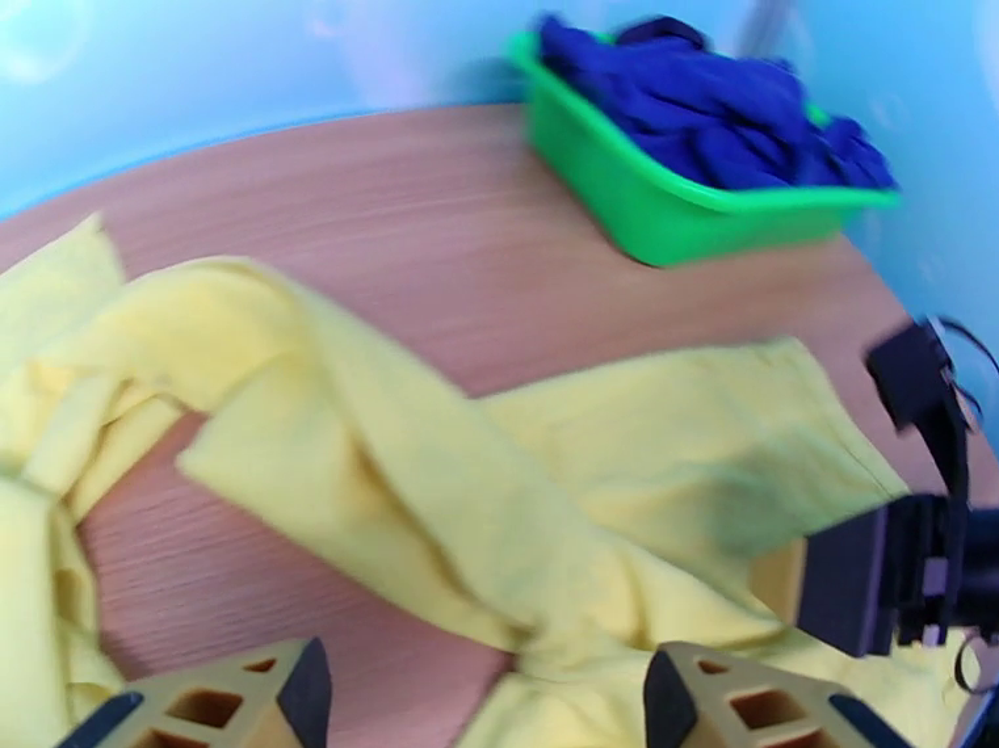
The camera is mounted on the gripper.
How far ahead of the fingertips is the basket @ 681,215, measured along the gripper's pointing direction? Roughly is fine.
Roughly 30 cm.

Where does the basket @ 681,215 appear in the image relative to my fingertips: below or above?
Above.

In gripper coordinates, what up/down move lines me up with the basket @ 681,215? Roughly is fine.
4 cm up.

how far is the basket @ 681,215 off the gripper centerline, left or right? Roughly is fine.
12 cm right.

